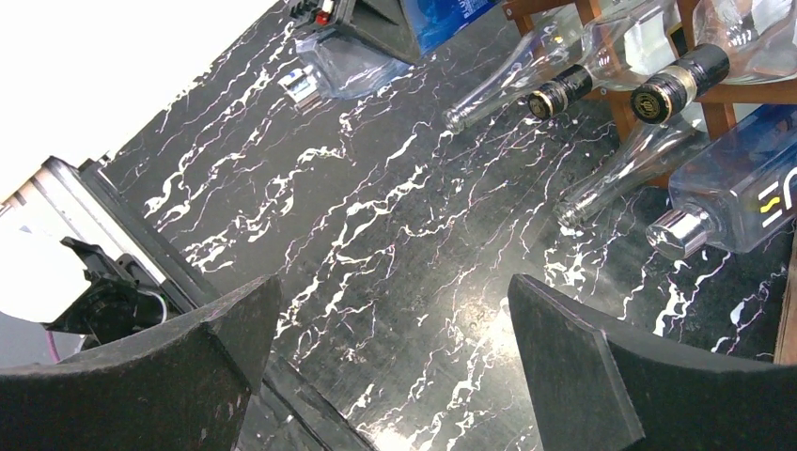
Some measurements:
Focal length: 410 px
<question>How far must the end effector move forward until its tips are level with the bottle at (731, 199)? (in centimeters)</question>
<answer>around 11.2 centimeters</answer>
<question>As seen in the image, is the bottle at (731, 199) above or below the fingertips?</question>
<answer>above</answer>
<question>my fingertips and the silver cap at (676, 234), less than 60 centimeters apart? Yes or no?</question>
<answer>yes</answer>
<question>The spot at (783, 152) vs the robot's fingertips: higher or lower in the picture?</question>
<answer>higher</answer>
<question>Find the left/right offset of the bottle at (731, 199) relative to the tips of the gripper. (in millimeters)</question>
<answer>right by 235 millimeters</answer>
